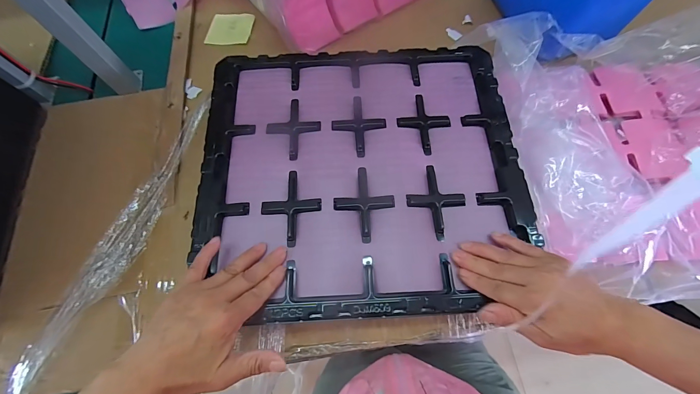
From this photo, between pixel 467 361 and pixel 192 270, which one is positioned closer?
pixel 192 270

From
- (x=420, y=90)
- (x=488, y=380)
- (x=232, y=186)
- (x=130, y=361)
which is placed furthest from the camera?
(x=488, y=380)

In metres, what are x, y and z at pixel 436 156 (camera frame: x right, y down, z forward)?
(0.104, -0.049, 0.357)

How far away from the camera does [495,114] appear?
0.37 meters

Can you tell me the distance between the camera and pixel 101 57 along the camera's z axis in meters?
0.42

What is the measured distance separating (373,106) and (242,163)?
17.8 centimetres

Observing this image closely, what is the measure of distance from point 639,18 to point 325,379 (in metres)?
0.98

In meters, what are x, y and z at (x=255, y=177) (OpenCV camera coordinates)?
(-0.111, -0.023, 0.350)

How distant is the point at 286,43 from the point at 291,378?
96.0 cm

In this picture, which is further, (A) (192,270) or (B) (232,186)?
(B) (232,186)

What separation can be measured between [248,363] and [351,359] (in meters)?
0.28

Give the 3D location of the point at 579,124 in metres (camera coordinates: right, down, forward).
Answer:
(0.268, -0.084, 0.349)

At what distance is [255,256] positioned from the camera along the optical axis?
0.30 meters

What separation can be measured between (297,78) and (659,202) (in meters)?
0.38

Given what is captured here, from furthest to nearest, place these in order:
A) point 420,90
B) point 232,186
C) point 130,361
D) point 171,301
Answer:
point 420,90 → point 232,186 → point 171,301 → point 130,361

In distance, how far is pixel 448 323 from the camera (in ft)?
1.10

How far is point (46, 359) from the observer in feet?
1.03

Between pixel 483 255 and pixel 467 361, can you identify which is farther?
pixel 467 361

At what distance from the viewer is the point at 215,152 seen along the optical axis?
353 millimetres

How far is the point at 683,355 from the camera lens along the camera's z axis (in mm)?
217

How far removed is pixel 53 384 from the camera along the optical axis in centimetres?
33.1

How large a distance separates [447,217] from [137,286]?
37.2 cm

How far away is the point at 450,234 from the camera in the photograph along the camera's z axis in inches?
12.69
